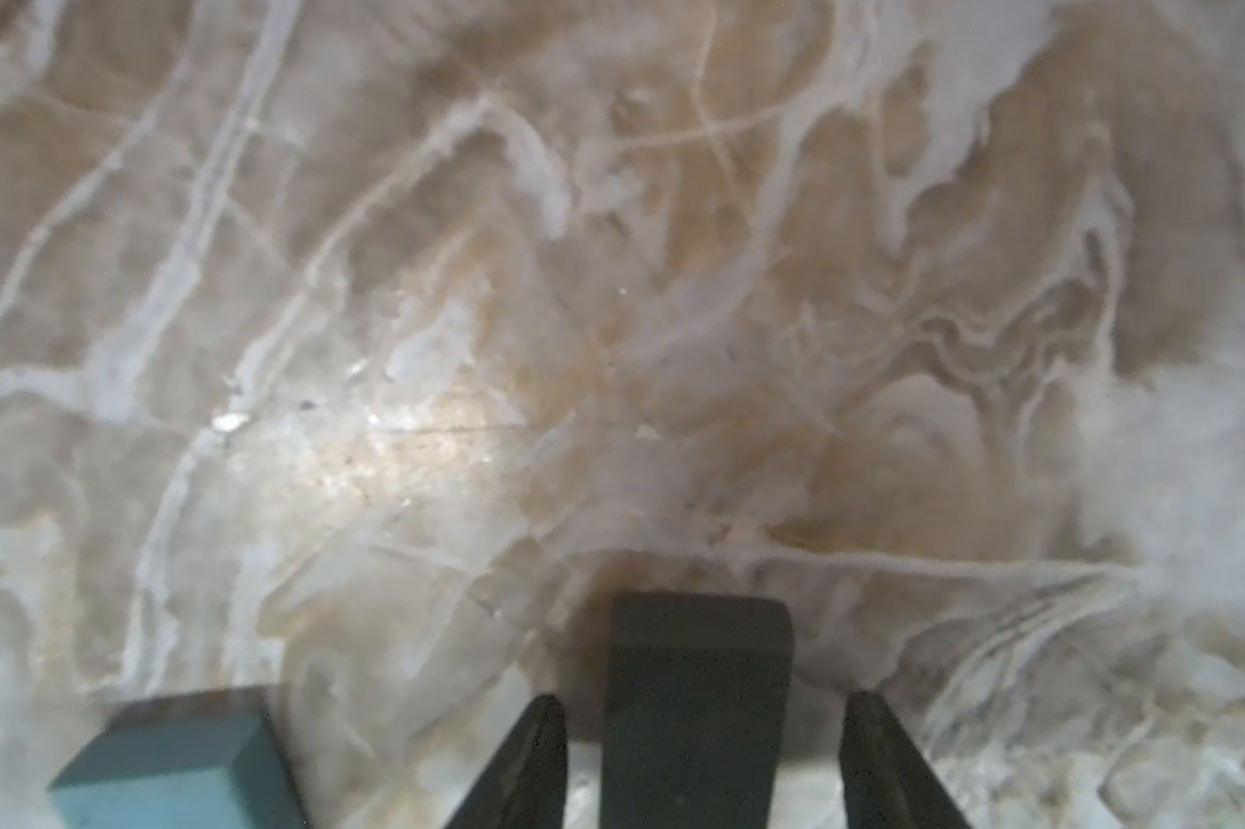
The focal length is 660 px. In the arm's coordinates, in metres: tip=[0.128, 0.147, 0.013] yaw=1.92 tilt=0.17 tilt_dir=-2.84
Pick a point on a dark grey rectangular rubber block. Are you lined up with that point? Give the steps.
Dark grey rectangular rubber block: at (698, 649)
Spot straight below the gripper: (712, 731)
Offset right in the image ≈ -0.003 m
Offset up in the image ≈ 0.016 m
Image right, in the arm's axes = (cos(yaw), sin(yaw)) = (cos(1.92), sin(1.92)) = (-0.342, 0.940)
Image up, in the arm's axes = (-sin(yaw), cos(yaw)) = (-0.940, -0.342)
Move = offset right × image right + offset up × image up = -0.003 × (-0.342, 0.940) + 0.016 × (-0.940, -0.342) = (-0.014, -0.008) m
Goal = tip + move = (0.128, 0.147) + (-0.014, -0.008) = (0.114, 0.139) m
Length of the move = √((-0.014)² + (-0.008)²) = 0.016 m
Lined up (within 0.02 m)? 0.016 < 0.02, so yes
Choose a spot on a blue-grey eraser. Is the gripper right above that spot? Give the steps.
Blue-grey eraser: at (175, 796)
Spot straight below the gripper: (712, 731)
Offset right in the image ≈ -0.073 m
Offset up in the image ≈ -0.003 m
Image right, in the arm's axes = (cos(yaw), sin(yaw)) = (cos(1.92), sin(1.92)) = (-0.342, 0.940)
Image up, in the arm's axes = (-sin(yaw), cos(yaw)) = (-0.940, -0.342)
Move = offset right × image right + offset up × image up = -0.073 × (-0.342, 0.940) + (-0.003) × (-0.940, -0.342) = (0.028, -0.068) m
Goal = tip + move = (0.128, 0.147) + (0.028, -0.068) = (0.156, 0.079) m
Length of the move = √(0.028² + (-0.068)²) = 0.074 m
Lined up (within 0.02 m)? 0.074 ≥ 0.02, so no
